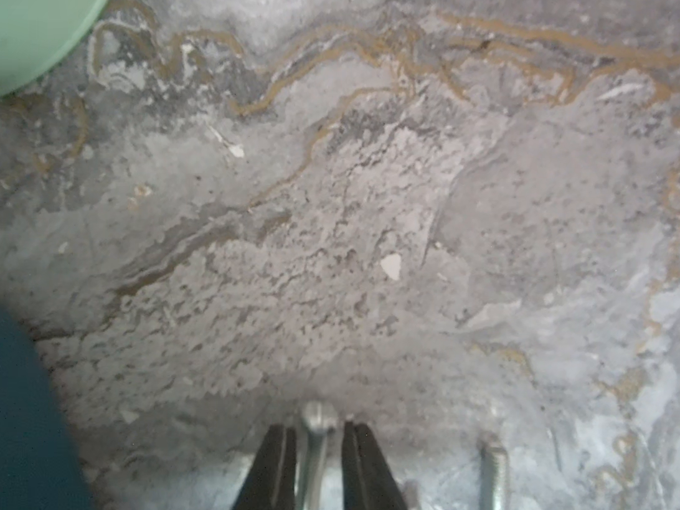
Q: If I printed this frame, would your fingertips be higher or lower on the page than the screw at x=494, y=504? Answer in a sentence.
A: The fingertips are higher in the frame.
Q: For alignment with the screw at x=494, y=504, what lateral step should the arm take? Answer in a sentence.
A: The lateral move that lines the hand up with the screw at x=494, y=504 is 4.2 centimeters to the right.
